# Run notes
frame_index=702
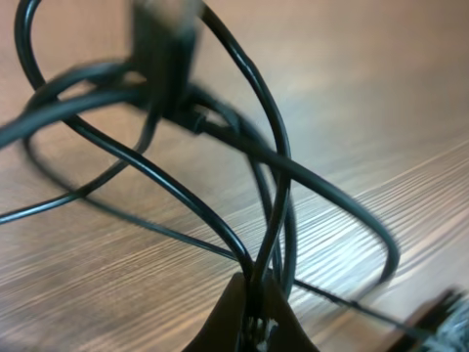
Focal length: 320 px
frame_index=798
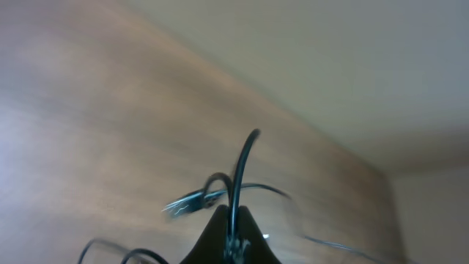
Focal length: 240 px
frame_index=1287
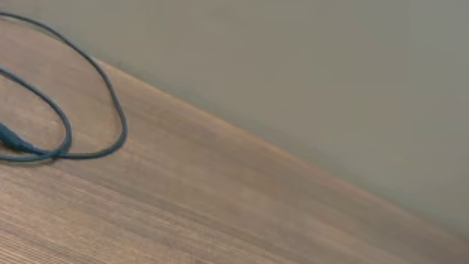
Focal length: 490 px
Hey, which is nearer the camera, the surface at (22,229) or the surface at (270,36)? The surface at (22,229), it seems.
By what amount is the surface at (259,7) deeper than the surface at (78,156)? Close to 176 mm.
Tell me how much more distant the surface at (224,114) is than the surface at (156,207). By about 237 mm.
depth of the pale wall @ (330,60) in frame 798 It's about 531 mm away.
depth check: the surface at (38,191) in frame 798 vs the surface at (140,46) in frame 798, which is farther The surface at (140,46) in frame 798 is more distant.
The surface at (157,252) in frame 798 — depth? 361 mm or so.
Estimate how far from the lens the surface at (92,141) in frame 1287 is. About 445 mm.
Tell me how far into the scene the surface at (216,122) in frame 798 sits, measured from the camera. Its depth is about 519 mm.
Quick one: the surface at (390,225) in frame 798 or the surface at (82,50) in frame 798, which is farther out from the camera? The surface at (390,225) in frame 798 is farther.
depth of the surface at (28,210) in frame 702 Estimated at 195 mm.
